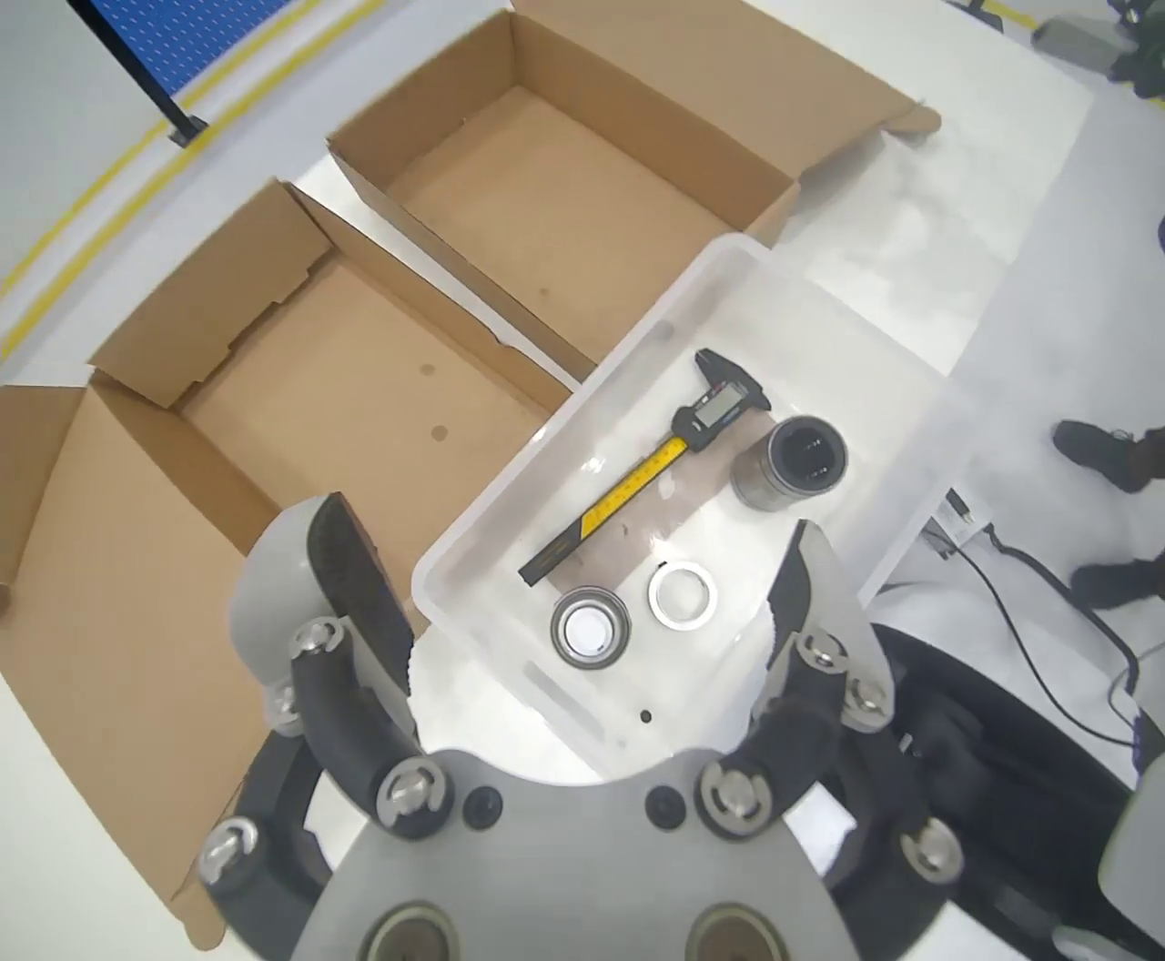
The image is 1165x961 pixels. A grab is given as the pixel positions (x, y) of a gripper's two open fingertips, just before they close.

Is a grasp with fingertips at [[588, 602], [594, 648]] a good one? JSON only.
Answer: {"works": false, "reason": "too_narrow"}

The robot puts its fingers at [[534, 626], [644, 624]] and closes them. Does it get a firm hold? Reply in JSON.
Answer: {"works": true}

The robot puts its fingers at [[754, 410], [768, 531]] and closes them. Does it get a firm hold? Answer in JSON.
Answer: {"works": true}

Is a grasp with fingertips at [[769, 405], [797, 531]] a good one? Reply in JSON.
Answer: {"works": true}

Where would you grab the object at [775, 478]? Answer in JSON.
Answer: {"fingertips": [[756, 422], [818, 512]]}

